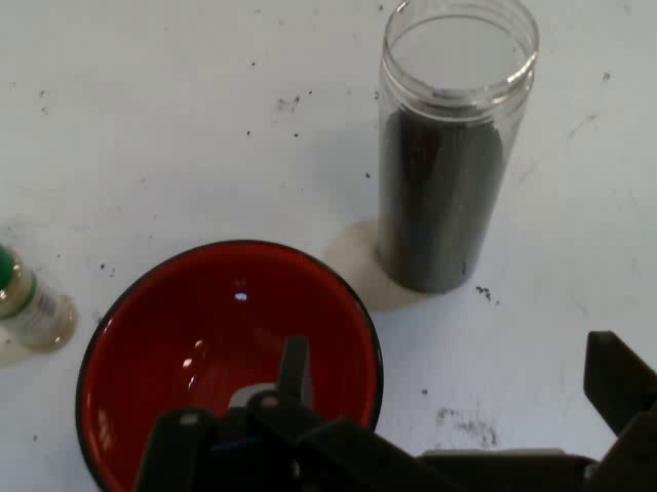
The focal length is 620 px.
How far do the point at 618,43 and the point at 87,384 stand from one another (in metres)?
0.442

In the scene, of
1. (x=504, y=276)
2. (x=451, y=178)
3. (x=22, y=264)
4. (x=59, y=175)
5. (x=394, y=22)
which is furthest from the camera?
(x=59, y=175)

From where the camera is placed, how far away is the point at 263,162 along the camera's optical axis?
17.84 inches

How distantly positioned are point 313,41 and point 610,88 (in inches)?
9.01

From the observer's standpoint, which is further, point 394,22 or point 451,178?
point 451,178

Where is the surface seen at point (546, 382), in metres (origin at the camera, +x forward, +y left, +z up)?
(0.362, -0.126, -0.080)

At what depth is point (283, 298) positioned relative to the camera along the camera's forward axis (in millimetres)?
361

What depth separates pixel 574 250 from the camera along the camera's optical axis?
400 mm

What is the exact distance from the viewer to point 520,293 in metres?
0.389

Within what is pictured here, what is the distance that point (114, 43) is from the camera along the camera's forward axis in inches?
20.50

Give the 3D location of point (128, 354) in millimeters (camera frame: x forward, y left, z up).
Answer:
(348, 111, -61)

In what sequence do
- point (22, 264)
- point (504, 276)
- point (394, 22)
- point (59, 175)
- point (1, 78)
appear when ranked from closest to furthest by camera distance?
1. point (394, 22)
2. point (22, 264)
3. point (504, 276)
4. point (59, 175)
5. point (1, 78)

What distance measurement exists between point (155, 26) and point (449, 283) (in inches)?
13.19

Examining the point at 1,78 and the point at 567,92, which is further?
the point at 1,78

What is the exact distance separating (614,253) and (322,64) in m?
0.257

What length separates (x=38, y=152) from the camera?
1.550ft

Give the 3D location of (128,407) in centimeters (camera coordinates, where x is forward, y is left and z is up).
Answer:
(34.4, 11.0, -8.9)

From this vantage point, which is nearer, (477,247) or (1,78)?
(477,247)

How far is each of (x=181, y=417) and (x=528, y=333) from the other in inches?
11.59

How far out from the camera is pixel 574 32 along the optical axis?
48.8cm

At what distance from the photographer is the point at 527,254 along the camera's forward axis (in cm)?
40.2

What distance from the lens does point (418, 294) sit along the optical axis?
0.395 m

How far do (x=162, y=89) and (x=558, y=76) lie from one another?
0.998ft
